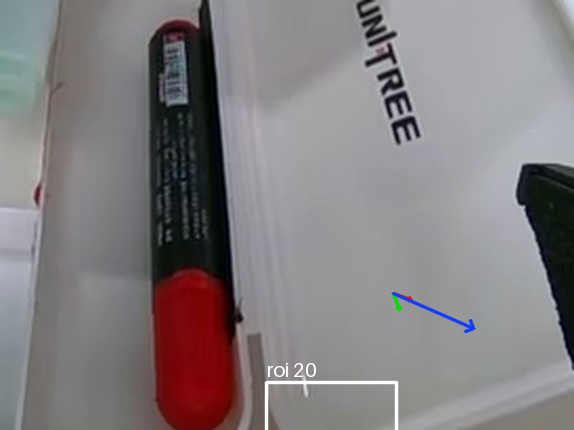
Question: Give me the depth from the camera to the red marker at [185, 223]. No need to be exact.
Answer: approx. 23 cm

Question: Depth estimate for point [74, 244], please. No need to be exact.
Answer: approx. 24 cm

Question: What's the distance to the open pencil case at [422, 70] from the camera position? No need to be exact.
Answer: approx. 22 cm

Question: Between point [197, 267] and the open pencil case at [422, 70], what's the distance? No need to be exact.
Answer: approx. 8 cm

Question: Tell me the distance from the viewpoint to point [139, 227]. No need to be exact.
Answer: approx. 25 cm

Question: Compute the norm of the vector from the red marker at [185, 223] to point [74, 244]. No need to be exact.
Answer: approx. 4 cm

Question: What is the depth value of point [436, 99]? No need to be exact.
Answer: approx. 21 cm

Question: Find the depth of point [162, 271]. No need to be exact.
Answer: approx. 22 cm

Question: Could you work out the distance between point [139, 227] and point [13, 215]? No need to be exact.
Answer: approx. 4 cm

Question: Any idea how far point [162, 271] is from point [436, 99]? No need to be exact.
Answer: approx. 8 cm

